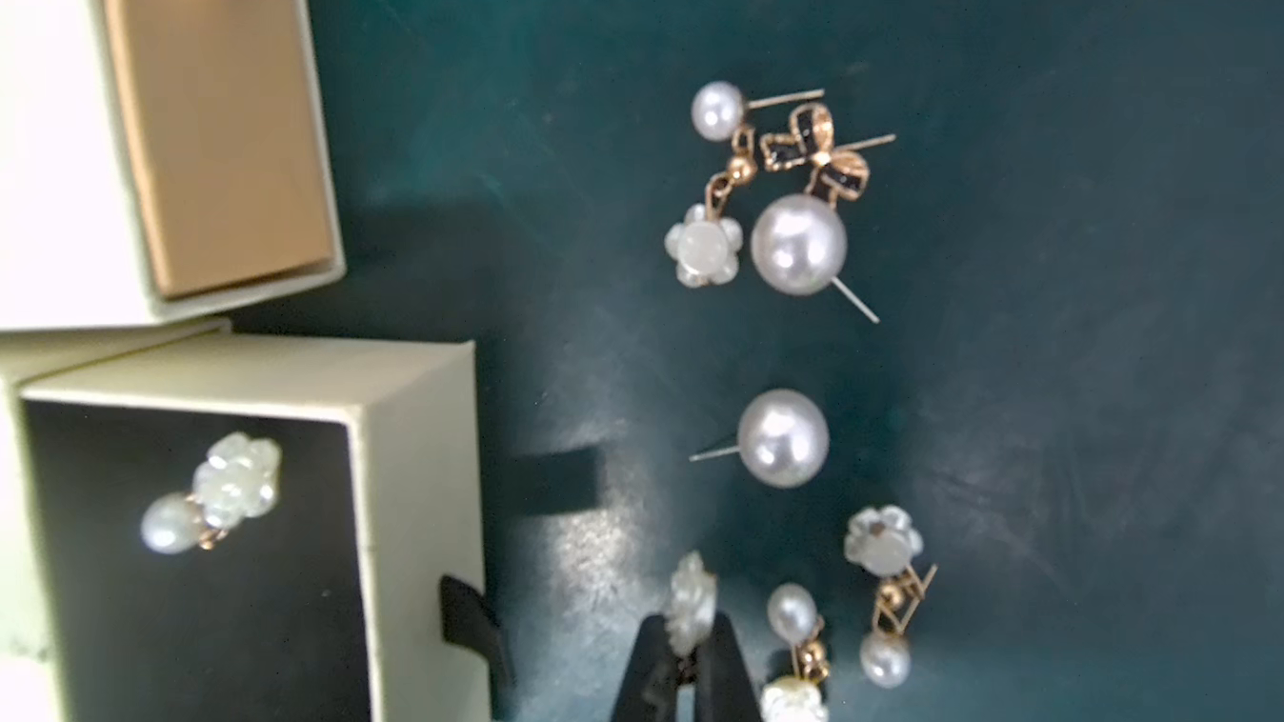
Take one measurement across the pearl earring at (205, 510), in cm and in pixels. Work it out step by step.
Real size ≈ 2.4 cm
Edges: (162, 552), (275, 445)
Size in the image = √((275 - 162)² + (552 - 445)²) = 156 px
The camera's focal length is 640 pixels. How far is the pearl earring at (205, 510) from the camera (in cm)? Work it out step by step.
Depth = focal length × real size / size in the image = 640 × 2.4 / 156 = 9.8 cm
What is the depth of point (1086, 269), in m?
0.10
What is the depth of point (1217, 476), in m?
0.10
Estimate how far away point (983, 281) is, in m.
0.10
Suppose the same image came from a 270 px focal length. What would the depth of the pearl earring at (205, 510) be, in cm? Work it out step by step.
Depth = focal length × real size / size in the image = 270 × 2.4 / 156 = 4.2 cm
